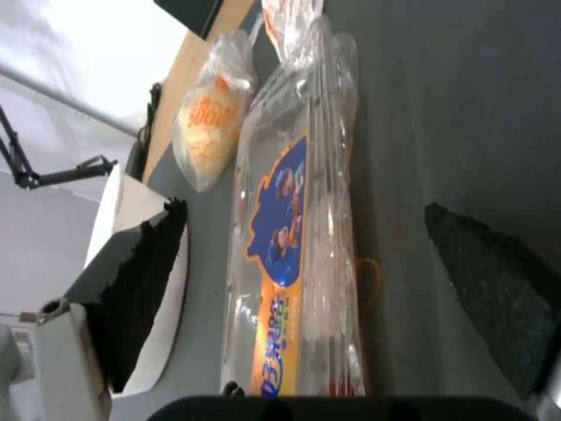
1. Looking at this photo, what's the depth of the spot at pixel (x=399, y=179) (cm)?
roughly 16.7 cm
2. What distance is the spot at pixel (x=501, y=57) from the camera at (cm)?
roughly 13.8 cm
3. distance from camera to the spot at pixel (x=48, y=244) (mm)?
roughly 971 mm
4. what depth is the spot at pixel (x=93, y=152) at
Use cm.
roughly 92.3 cm
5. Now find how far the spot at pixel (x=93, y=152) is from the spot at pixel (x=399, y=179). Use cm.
roughly 103.1 cm
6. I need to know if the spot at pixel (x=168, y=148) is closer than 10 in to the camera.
no
